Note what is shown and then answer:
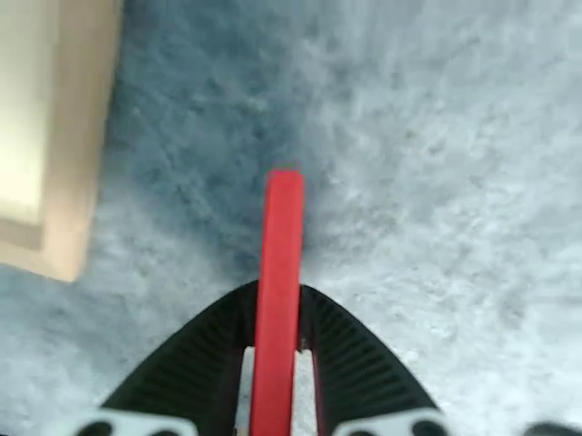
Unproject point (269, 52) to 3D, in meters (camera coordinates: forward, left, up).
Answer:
(0.093, 0.007, 0.037)

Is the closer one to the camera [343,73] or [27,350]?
[343,73]

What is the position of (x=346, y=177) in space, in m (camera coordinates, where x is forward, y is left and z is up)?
(0.109, -0.012, 0.011)

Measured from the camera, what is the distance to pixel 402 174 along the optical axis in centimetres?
10.8

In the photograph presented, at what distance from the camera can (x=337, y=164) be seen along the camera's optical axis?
10.7cm

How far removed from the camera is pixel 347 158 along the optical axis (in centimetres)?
10.6

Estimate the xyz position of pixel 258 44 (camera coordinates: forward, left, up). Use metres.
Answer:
(0.092, 0.010, 0.039)

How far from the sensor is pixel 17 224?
118 millimetres

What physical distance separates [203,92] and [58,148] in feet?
0.125

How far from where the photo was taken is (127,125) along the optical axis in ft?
0.344

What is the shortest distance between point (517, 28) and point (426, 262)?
0.214 feet

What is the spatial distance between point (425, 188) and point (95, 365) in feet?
0.460

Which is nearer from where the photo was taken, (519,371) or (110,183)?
(110,183)

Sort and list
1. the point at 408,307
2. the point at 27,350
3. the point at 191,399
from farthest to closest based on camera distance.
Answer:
the point at 27,350 → the point at 408,307 → the point at 191,399

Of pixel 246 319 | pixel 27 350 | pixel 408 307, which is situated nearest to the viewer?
pixel 246 319

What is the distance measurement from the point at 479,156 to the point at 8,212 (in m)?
0.130

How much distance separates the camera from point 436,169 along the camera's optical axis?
4.20 inches

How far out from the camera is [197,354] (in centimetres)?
9.2

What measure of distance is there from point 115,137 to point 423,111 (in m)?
0.078

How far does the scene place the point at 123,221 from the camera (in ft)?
0.398

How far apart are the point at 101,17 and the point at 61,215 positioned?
5.4 centimetres

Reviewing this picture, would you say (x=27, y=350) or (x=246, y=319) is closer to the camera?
(x=246, y=319)

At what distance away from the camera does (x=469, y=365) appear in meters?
0.148
